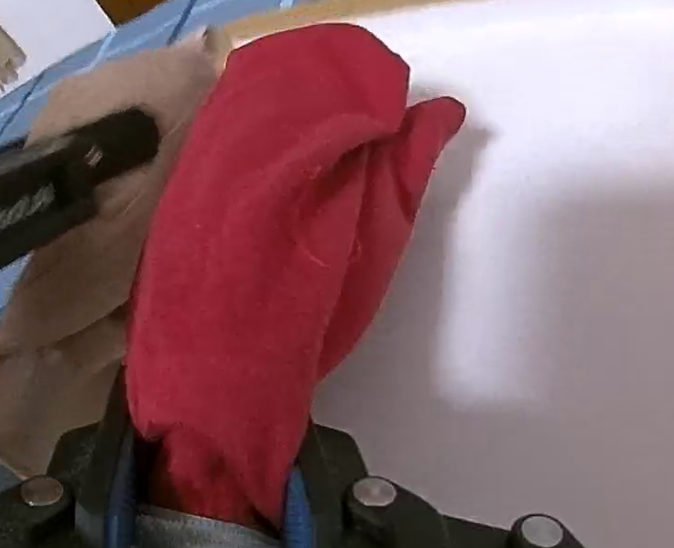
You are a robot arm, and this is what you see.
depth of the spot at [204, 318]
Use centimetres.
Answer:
Its depth is about 9.6cm.
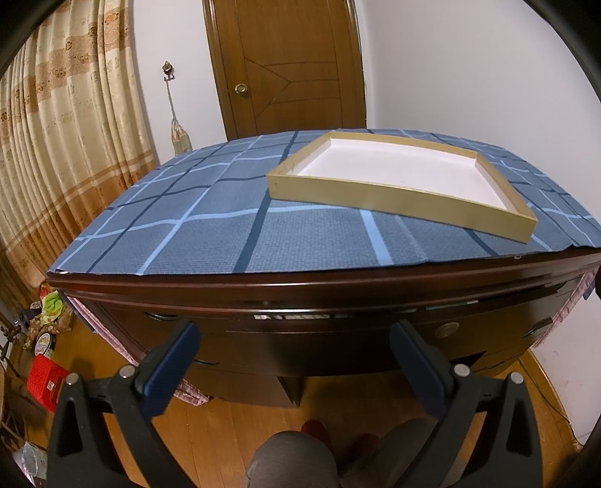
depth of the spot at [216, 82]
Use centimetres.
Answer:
Its depth is about 94.3cm.
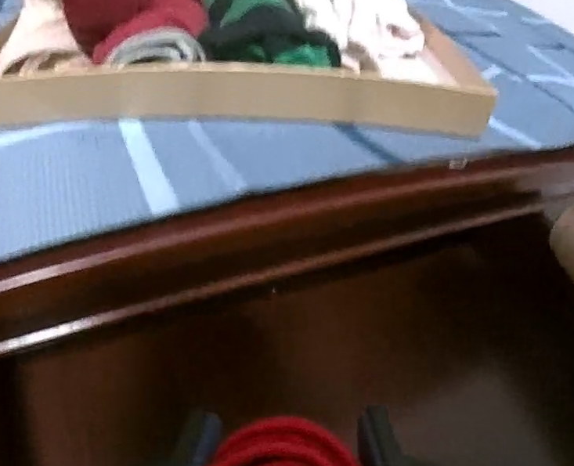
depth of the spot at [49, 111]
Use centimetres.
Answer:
Its depth is about 22.1cm.
